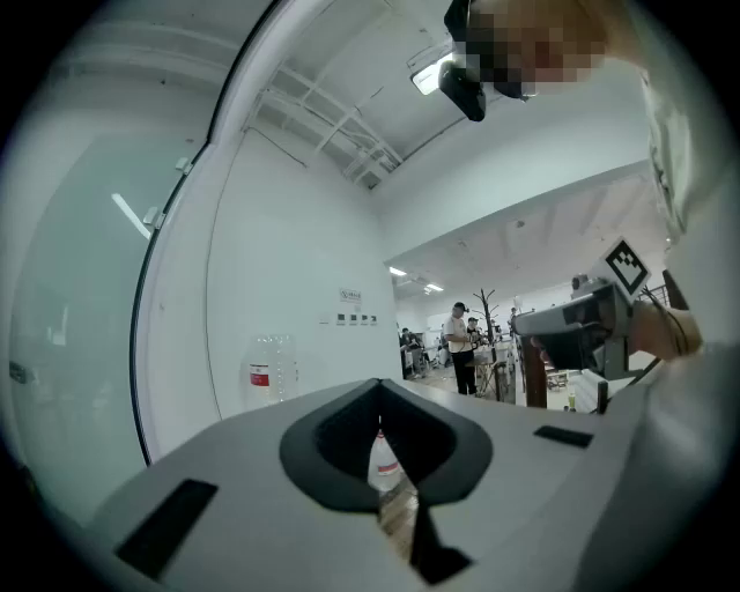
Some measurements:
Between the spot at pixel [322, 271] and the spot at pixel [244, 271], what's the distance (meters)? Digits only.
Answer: 0.59
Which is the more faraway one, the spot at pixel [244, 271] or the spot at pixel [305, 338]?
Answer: spot at pixel [305, 338]
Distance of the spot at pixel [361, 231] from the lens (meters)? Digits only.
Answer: 1.90
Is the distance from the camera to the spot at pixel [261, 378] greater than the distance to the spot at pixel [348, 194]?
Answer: no
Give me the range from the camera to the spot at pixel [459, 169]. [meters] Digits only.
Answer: 1.48
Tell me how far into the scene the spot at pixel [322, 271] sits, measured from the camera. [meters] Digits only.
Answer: 1.38
